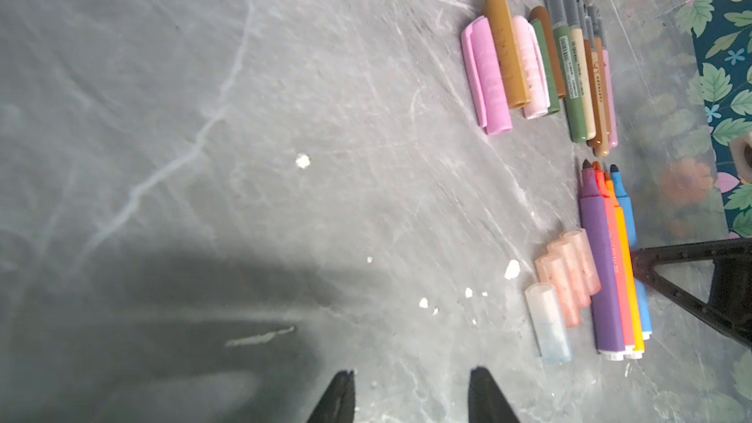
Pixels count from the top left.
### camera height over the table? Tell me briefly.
The camera is at 110mm.

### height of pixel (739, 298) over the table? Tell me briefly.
It's 67mm up.

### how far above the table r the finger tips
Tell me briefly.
I'd estimate 30mm.

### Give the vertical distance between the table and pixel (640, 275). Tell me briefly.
It's 17mm up.

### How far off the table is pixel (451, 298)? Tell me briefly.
Its height is 0mm.

